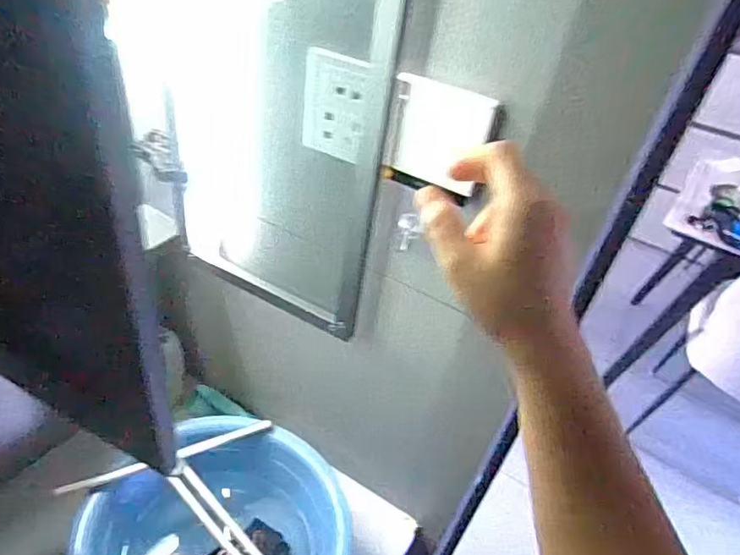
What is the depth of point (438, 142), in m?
0.446
